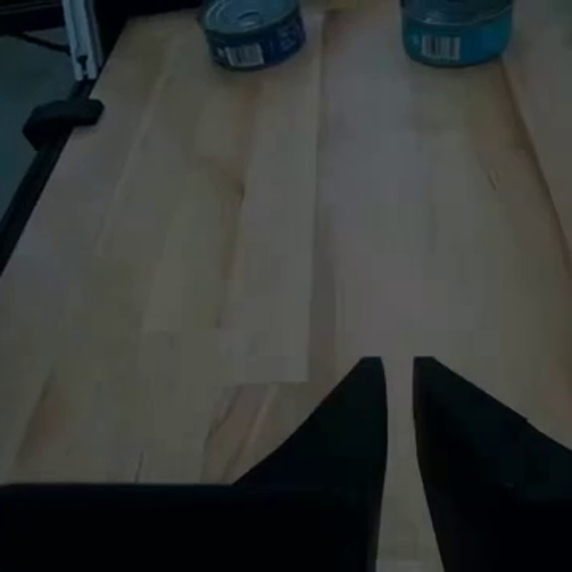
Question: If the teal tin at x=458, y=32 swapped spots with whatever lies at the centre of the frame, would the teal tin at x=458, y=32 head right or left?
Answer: left

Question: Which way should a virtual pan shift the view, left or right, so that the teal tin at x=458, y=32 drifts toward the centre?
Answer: right

